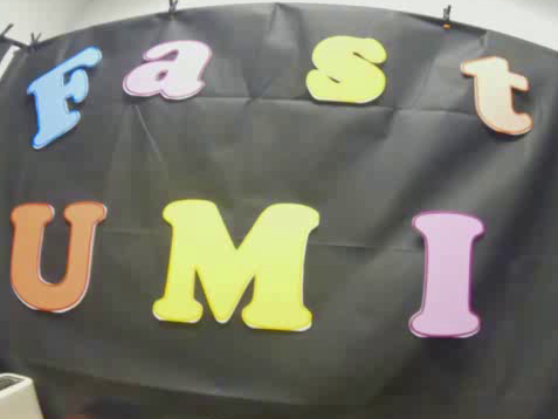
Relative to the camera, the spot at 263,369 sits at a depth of 712 mm.
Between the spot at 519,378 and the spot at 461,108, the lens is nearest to the spot at 519,378.
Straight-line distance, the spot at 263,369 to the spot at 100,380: 369 mm.
